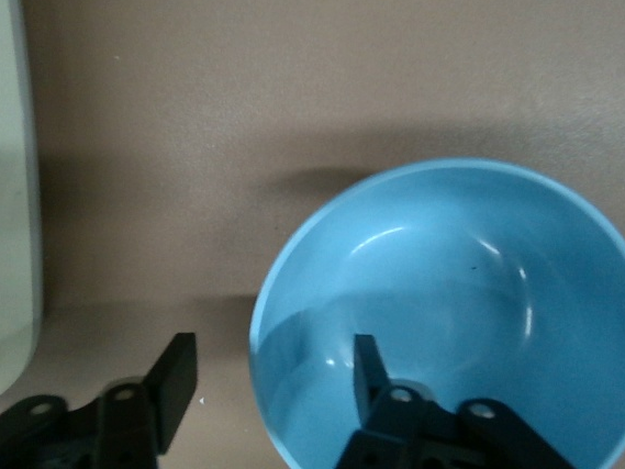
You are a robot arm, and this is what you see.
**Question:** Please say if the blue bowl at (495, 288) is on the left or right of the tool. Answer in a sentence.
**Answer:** In this image, the blue bowl sits on the gripper's right.

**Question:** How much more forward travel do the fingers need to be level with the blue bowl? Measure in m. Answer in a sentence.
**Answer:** The gripper's remaining advance to be level with the blue bowl is 0.016 m.

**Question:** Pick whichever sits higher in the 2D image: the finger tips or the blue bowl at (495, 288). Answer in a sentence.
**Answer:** In the 2D image, the blue bowl at (495, 288) appears higher than the finger tips.

